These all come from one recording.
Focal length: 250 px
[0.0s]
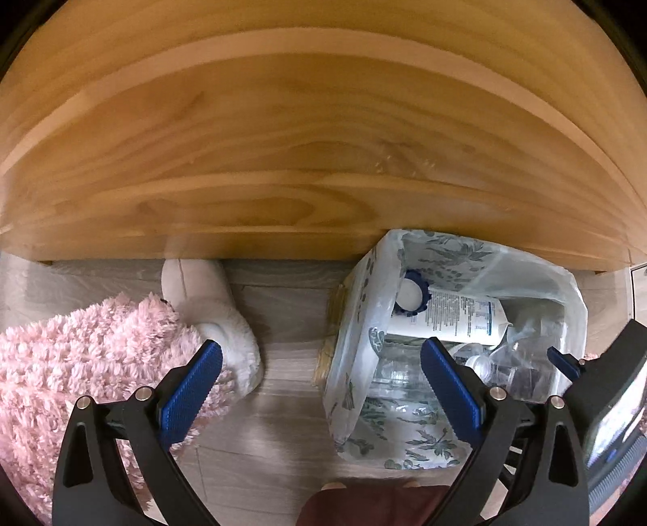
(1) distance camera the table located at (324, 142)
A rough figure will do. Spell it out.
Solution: Ninety-seven millimetres
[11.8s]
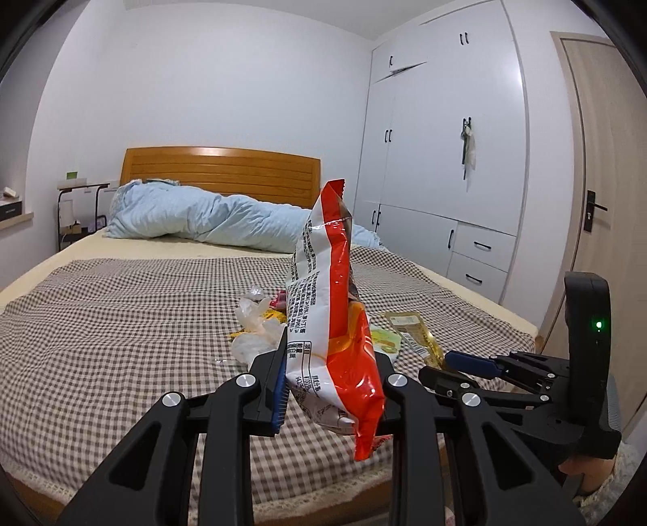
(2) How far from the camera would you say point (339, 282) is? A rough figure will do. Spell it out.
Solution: Ninety-five millimetres
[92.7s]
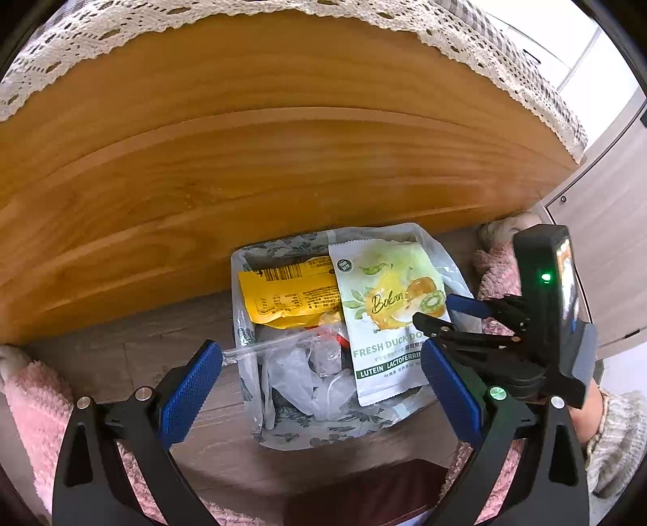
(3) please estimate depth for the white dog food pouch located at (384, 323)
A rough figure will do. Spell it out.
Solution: Two hundred thirty-two millimetres
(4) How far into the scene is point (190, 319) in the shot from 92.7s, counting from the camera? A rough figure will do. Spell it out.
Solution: Three hundred fifty-five millimetres
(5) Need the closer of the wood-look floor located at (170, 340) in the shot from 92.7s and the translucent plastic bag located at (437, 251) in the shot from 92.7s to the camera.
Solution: The translucent plastic bag
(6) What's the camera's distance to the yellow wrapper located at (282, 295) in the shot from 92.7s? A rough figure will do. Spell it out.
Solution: Two hundred twenty-four millimetres
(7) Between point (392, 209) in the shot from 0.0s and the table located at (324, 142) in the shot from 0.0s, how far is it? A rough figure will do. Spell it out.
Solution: Eighty-one millimetres
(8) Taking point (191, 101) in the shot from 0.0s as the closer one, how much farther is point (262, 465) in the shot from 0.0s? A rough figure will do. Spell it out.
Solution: Two hundred fifty-four millimetres
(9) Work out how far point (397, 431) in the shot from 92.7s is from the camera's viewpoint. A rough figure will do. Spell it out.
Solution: Three hundred sixty-seven millimetres
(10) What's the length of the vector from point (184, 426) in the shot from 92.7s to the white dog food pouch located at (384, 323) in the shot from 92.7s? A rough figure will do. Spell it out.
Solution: One hundred ninety-nine millimetres
